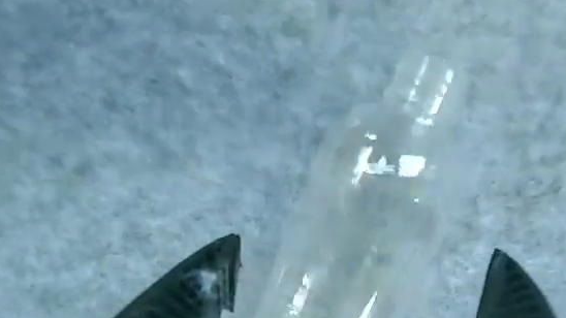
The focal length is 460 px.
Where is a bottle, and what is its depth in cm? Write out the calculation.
Position in the image: (362, 232)
Endpoints: (293, 213), (428, 264)
Apparent span = √((428 − 293)² + (264 − 213)²) = 144 px
Physical span ≈ 5.2 cm
Distance = focal length × physical span ÷ apparent span = 460 × 5.2 ÷ 144 = 16.6 cm
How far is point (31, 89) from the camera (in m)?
0.145
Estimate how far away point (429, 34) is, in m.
0.140
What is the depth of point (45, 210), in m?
0.160
